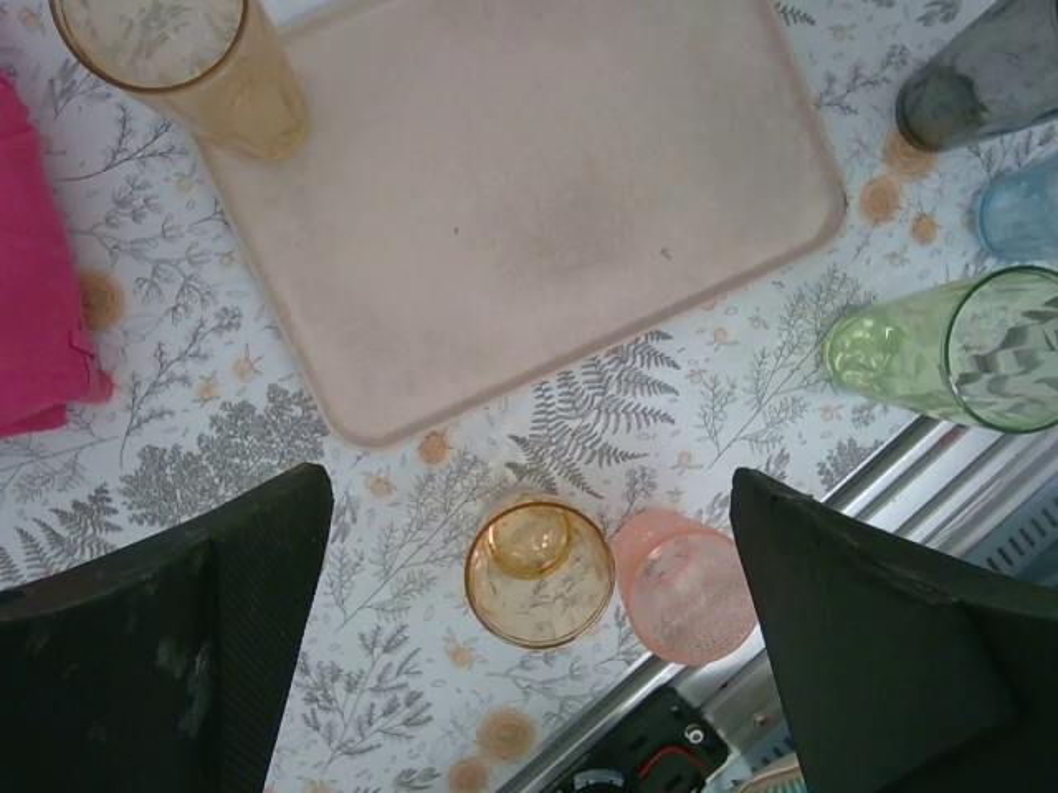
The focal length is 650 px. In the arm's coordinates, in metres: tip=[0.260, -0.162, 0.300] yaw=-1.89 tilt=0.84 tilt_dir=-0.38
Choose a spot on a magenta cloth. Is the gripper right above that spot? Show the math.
Magenta cloth: at (33, 281)
Going straight down, the gripper lands at: (505, 411)
Error right in the picture ≈ -0.271 m
Error up in the picture ≈ 0.078 m
Picture right, in the arm's axes = (cos(yaw), sin(yaw)) = (cos(-1.89), sin(-1.89)) = (-0.314, -0.949)
Picture up, in the arm's axes = (-sin(yaw), cos(yaw)) = (0.949, -0.314)
Move = error right × picture right + error up × picture up = -0.271 × (-0.314, -0.949) + 0.078 × (0.949, -0.314) = (0.159, 0.233) m
Target = tip + move = (0.260, -0.162) + (0.159, 0.233) = (0.419, 0.071) m
Distance to move = √(0.159² + 0.233²) = 0.282 m
Lined up (within 0.02 m)? 0.282 ≥ 0.02, so no
